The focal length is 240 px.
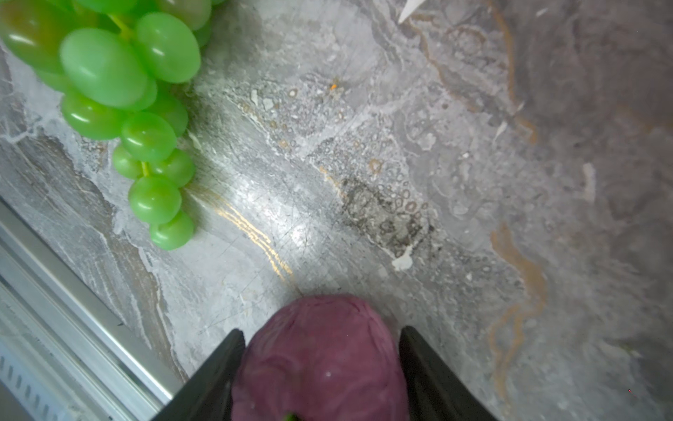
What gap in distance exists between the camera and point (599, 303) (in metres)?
0.084

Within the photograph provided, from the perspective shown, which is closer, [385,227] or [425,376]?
[425,376]

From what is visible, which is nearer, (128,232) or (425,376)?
(425,376)

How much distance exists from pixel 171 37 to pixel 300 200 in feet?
0.227

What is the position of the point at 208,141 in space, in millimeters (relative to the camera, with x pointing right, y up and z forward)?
(-56, 30, 116)

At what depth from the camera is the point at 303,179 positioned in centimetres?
10.6

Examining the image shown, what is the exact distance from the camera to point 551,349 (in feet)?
0.297

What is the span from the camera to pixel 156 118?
0.094 meters

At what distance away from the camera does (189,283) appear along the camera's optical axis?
0.132 metres

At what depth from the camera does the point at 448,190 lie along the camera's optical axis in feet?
0.300

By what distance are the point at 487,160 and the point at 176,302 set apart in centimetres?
16.9

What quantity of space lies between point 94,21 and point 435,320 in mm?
158

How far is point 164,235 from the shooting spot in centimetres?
11.0

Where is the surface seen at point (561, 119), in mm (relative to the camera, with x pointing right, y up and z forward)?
(81, 28, 80)

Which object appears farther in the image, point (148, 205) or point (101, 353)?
point (101, 353)

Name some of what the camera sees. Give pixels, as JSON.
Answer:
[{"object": "small purple ball", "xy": [320, 361]}]

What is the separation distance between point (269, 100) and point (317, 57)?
0.086 feet

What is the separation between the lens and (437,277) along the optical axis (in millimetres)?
97
